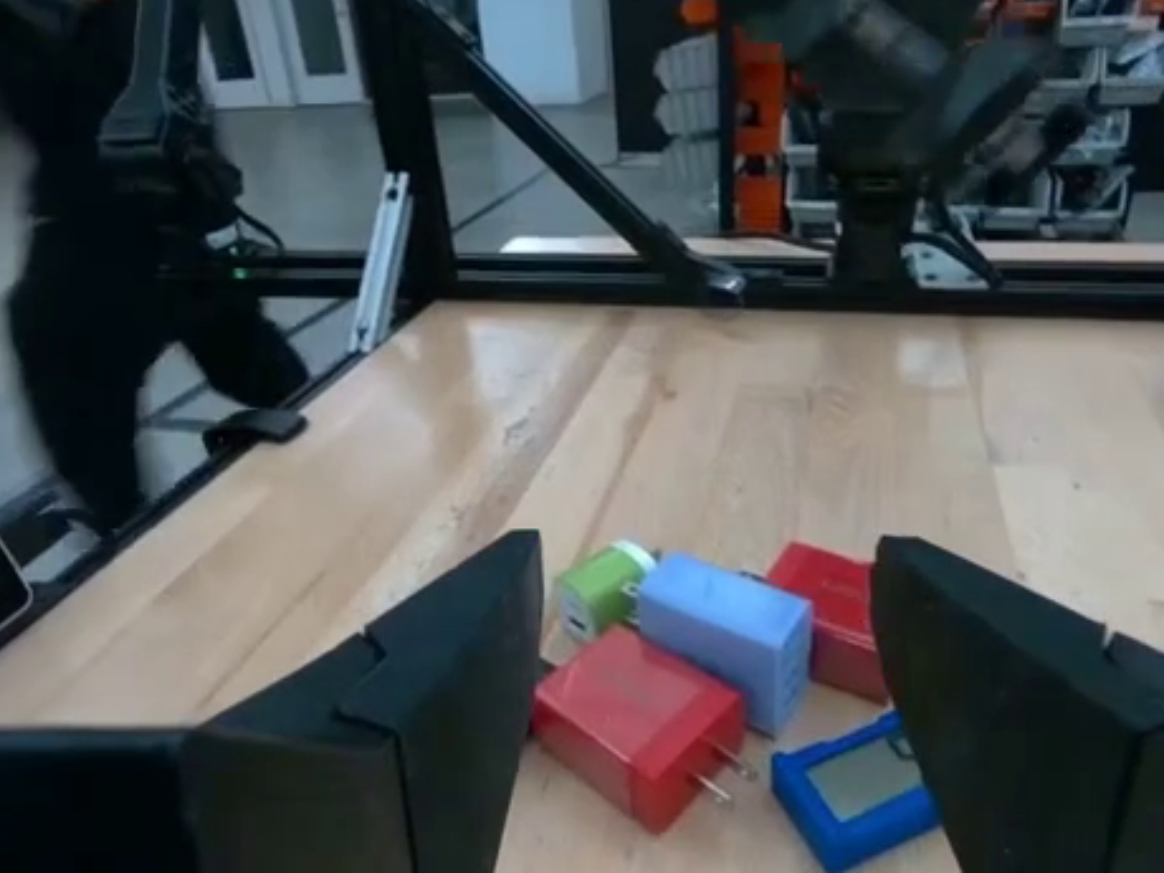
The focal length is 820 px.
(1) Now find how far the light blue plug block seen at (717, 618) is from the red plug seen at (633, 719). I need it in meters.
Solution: 0.043 m
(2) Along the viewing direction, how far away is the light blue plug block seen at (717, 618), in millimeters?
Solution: 274 mm
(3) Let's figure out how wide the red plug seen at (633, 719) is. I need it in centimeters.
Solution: 6.0 cm
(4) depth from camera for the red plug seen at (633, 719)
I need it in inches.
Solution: 10.2 in
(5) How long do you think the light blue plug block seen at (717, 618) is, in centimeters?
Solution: 6.6 cm
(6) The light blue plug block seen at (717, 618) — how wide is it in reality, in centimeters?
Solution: 3.7 cm
